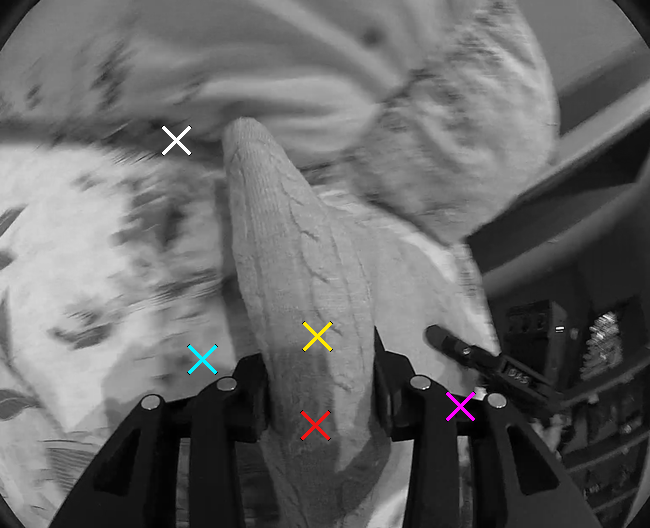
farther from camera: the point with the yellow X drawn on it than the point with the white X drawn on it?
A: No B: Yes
A: No
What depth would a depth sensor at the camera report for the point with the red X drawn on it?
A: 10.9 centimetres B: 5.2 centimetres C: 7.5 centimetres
C: 7.5 centimetres
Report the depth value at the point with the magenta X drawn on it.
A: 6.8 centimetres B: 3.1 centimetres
A: 6.8 centimetres
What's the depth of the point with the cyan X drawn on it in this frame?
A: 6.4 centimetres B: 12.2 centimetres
B: 12.2 centimetres
